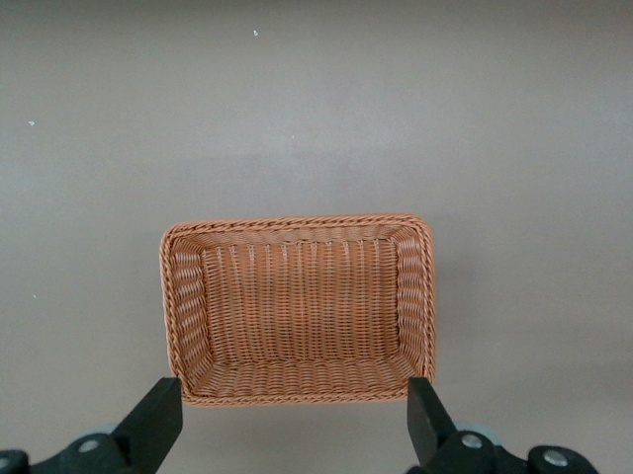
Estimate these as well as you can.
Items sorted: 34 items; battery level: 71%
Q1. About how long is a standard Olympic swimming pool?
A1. 50 metres

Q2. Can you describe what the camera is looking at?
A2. A rectangular, reddish-brown woven basket sits empty on a plain grey surface. Two dark gripper fingers reach in from the bottom corners, and a few tiny pale specks are scattered on the surface.

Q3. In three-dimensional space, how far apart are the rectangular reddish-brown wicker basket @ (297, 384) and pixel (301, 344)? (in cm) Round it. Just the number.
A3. 6

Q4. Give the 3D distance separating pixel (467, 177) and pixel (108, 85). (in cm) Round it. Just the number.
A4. 51

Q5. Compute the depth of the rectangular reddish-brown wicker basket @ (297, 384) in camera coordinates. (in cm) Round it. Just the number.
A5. 52

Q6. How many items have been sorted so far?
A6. 34 items have been sorted so far.

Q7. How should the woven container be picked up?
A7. Grip it gently by the rim.

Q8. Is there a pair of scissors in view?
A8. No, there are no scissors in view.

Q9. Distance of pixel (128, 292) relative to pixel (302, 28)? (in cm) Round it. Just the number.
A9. 44

